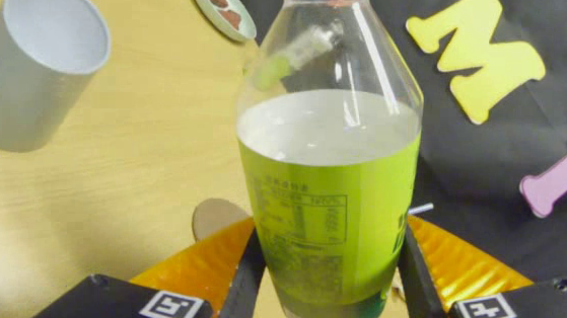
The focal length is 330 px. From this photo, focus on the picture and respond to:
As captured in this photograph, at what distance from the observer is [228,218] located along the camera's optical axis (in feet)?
1.20

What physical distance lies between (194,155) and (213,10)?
427mm

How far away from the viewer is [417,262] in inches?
4.37

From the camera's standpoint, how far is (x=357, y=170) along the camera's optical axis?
93mm

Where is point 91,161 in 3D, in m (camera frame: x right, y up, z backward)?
(-0.163, -0.013, -0.244)

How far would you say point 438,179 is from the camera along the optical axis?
76.4 cm

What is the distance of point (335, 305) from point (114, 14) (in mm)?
444

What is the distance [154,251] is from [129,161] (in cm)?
9.8

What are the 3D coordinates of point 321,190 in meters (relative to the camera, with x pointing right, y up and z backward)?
(0.011, -0.011, -0.096)

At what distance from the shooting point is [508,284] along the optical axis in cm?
8.3

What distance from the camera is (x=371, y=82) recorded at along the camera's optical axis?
0.09 meters

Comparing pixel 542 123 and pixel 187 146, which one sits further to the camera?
pixel 542 123

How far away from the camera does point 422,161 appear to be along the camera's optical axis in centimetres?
76.6

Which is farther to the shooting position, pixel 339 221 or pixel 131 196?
pixel 131 196

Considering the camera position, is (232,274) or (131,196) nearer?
(232,274)

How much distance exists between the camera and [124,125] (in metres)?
0.30

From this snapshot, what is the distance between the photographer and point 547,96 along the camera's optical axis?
63.3cm

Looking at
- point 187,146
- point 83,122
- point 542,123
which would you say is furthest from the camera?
point 542,123

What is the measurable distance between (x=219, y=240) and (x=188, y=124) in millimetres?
297

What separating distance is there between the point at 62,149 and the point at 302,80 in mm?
228

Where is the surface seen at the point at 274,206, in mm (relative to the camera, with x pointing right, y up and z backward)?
(-3, -18, -108)

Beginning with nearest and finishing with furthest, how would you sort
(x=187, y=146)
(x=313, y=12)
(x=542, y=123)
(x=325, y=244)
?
(x=313, y=12), (x=325, y=244), (x=187, y=146), (x=542, y=123)

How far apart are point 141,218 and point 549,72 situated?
3.081ft
